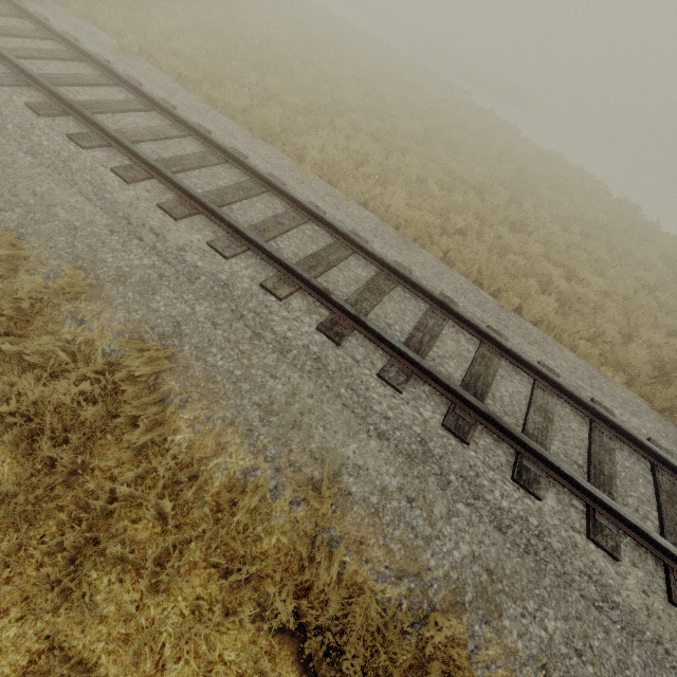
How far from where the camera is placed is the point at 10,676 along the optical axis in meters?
2.37

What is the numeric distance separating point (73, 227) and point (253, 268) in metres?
2.28

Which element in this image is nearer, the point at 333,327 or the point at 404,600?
the point at 404,600

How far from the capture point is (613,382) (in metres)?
6.53

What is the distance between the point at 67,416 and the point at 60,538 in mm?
1115

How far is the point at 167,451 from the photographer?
3535mm

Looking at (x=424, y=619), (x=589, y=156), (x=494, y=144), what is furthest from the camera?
(x=589, y=156)

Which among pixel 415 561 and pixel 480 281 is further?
pixel 480 281

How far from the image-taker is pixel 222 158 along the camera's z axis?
629 cm

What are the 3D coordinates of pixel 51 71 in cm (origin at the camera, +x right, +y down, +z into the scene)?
(-534, -497, 629)

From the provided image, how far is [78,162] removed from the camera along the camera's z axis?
498 cm

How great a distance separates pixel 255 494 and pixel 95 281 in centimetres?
307

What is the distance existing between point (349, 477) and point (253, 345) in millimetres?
1894

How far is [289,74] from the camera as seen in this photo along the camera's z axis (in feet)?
42.0

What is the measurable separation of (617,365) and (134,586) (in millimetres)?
9078

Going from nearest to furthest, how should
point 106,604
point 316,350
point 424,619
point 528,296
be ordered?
point 106,604 → point 424,619 → point 316,350 → point 528,296

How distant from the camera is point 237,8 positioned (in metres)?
16.5

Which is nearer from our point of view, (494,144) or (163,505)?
(163,505)

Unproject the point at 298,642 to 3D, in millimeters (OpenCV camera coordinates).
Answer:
(-352, 2697, 3002)

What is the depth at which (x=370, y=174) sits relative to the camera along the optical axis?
31.1 ft

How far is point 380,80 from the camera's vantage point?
17.3 meters

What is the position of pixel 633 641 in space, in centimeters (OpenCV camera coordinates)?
(299, 308, 344)
